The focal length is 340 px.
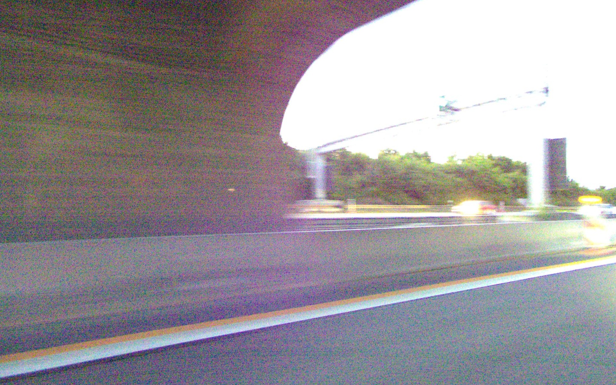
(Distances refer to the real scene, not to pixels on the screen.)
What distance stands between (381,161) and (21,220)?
4182cm

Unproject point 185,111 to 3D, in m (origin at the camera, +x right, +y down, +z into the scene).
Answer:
(-2.56, -1.63, 7.27)

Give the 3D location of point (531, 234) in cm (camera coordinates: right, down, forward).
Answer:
(587, 105, 890)

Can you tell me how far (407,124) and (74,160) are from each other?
22203 mm

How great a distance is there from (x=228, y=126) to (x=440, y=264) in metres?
5.34

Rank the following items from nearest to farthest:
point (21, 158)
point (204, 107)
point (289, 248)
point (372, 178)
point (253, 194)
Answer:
1. point (289, 248)
2. point (21, 158)
3. point (204, 107)
4. point (253, 194)
5. point (372, 178)

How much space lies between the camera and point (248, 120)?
7.94m

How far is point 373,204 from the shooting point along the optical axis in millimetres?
40133

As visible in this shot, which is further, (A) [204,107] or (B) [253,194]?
(B) [253,194]

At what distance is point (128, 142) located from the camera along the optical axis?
6845 mm

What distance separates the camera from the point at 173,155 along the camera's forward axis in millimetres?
7244

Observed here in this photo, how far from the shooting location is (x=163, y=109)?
23.1 ft

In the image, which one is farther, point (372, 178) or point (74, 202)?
point (372, 178)

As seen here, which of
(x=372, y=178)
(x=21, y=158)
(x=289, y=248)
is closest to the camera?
(x=289, y=248)

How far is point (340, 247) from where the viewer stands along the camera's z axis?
232 inches

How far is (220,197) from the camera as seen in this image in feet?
25.0

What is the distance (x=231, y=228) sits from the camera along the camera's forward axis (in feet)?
25.1

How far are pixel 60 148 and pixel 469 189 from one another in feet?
162

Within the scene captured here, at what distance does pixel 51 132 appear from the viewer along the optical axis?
246 inches

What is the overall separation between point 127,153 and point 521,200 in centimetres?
6056

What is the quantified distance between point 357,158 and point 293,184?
3783 centimetres

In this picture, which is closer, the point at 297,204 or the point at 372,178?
the point at 297,204

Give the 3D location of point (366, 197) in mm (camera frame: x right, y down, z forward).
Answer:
(6991, 529, 40381)
